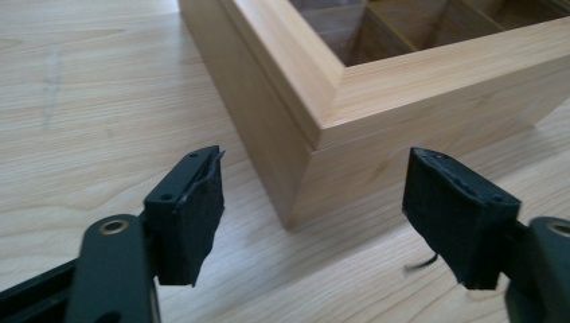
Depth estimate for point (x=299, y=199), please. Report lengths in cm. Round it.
13 centimetres
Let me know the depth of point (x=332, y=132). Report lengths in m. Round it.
0.10 metres
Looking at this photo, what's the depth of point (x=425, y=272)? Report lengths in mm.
160 millimetres
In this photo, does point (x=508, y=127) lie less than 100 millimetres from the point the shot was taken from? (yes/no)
no
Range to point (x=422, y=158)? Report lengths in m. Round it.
0.09 metres
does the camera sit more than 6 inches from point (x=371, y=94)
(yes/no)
no
